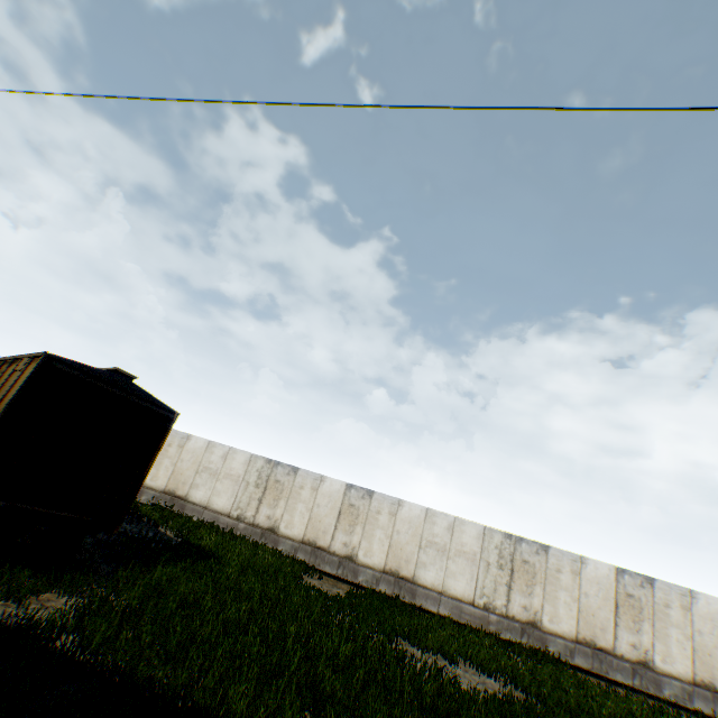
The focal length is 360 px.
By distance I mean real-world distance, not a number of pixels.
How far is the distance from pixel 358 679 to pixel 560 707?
5.39 metres

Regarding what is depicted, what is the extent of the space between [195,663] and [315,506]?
10.5 meters

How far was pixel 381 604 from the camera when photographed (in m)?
12.2

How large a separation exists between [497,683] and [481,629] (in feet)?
12.4

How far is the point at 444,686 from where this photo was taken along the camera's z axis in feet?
25.2

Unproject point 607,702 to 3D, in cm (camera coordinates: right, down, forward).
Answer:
(662, 916, 956)

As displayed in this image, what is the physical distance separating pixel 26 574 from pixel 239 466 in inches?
408

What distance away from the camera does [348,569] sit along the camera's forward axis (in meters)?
15.0

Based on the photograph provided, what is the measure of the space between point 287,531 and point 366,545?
140 inches

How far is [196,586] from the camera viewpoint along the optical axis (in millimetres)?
9117

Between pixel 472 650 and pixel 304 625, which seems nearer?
pixel 304 625

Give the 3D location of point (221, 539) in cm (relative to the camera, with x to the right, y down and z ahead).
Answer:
(-526, 689, 1374)

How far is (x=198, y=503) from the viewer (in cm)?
1694

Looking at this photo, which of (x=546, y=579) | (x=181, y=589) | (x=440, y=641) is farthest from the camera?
(x=546, y=579)

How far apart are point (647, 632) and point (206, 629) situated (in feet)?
50.4

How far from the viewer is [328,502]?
53.1 feet

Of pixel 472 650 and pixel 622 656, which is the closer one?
pixel 472 650

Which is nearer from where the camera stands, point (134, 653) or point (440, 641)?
point (134, 653)

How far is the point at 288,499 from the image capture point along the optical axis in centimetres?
1644

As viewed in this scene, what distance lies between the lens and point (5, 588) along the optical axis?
6.51 m

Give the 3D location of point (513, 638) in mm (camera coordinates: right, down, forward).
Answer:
(5764, 10459, 13414)

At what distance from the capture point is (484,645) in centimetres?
1086

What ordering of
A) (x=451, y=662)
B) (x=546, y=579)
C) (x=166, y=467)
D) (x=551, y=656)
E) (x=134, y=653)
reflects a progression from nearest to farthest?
(x=134, y=653)
(x=451, y=662)
(x=551, y=656)
(x=546, y=579)
(x=166, y=467)
